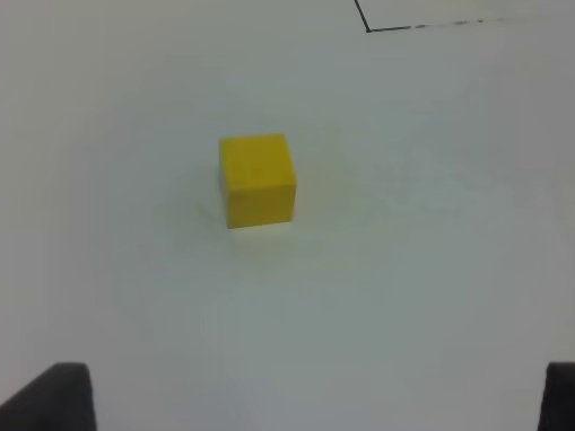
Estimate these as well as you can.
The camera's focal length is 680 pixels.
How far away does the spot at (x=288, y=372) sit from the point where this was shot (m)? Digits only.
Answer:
0.36
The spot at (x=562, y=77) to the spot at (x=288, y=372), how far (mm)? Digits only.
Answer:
305
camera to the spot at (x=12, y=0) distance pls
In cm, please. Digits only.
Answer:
50
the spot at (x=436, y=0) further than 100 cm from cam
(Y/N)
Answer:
N
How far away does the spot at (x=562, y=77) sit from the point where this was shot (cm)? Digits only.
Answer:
50
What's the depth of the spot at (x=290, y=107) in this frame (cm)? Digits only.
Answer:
46
